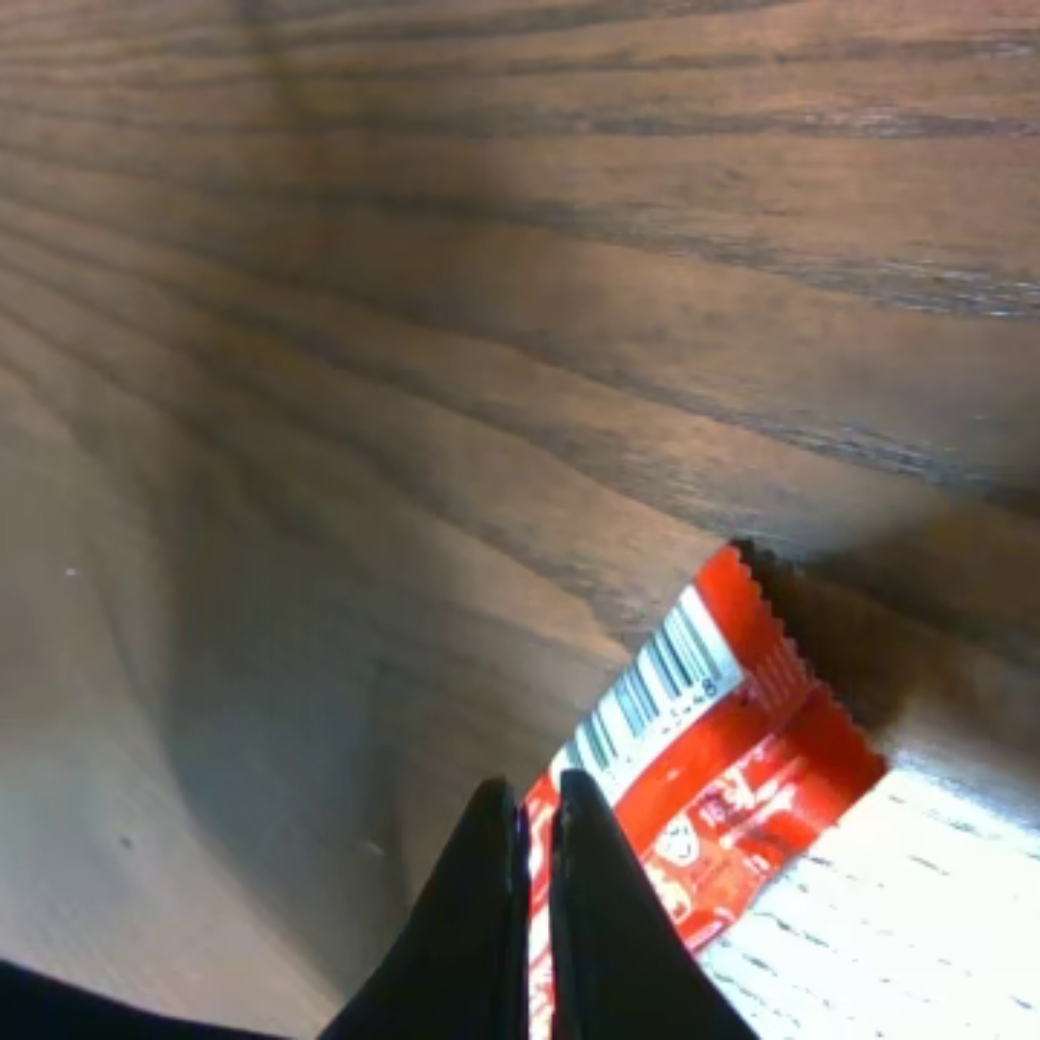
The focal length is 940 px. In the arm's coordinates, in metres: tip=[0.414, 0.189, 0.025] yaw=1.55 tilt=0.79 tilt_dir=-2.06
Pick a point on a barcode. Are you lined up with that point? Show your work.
Barcode: at (680, 677)
Spot straight below the gripper: (661, 787)
Gap right in the image ≈ 0.000 m
Gap up in the image ≈ 0.013 m
Image right, in the arm's axes = (cos(yaw), sin(yaw)) = (cos(1.55), sin(1.55)) = (0.021, 1.000)
Image up, in the arm's axes = (-sin(yaw), cos(yaw)) = (-1.000, 0.021)
Move = gap right × image right + gap up × image up = 0.000 × (0.021, 1.000) + 0.013 × (-1.000, 0.021) = (-0.013, 0.000) m
Goal = tip + move = (0.414, 0.189) + (-0.013, 0.000) = (0.401, 0.189) m
Length of the move = √((-0.013)² + 0.000²) = 0.013 m
Lined up (within 0.02 m)? 0.013 < 0.02, so yes
